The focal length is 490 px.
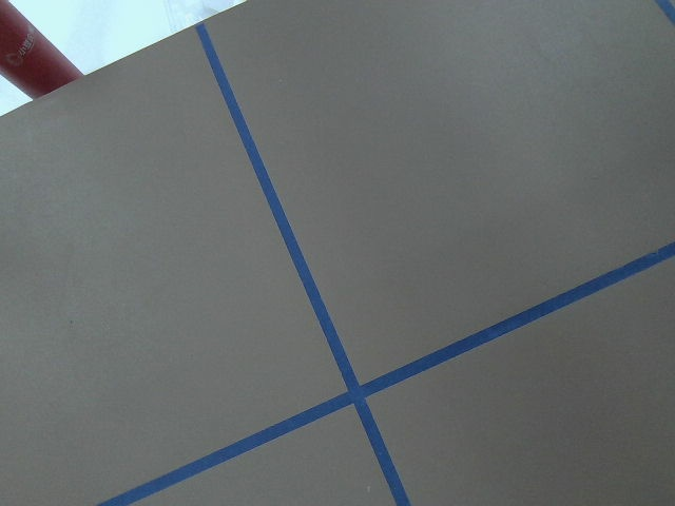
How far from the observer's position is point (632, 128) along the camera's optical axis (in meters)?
0.42

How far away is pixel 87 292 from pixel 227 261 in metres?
0.13

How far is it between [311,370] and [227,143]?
225 millimetres

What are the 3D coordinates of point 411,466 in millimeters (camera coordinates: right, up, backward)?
(57, -163, -378)

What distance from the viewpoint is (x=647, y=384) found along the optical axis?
37.2 centimetres

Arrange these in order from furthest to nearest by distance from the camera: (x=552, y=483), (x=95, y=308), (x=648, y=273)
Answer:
(x=95, y=308)
(x=648, y=273)
(x=552, y=483)

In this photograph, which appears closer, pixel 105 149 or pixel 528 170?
pixel 528 170

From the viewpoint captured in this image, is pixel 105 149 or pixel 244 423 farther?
pixel 105 149

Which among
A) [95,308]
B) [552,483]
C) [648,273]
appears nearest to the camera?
[552,483]

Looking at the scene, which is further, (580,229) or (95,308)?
(95,308)

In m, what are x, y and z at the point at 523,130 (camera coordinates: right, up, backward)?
(0.164, 0.111, -0.433)

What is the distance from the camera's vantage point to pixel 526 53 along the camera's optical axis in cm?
45.1

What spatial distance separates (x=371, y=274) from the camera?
1.373ft

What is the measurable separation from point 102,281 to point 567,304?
0.40 m

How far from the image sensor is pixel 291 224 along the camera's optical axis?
1.438 feet

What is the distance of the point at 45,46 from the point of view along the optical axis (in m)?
0.53

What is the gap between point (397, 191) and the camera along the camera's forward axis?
0.43 metres

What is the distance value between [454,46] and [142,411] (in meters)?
0.43

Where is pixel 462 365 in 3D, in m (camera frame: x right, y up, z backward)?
(0.099, -0.087, -0.392)

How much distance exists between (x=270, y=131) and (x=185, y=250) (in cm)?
13.7

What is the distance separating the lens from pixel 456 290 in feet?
1.33

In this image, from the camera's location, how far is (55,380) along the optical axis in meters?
0.43

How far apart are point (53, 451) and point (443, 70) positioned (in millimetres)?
482
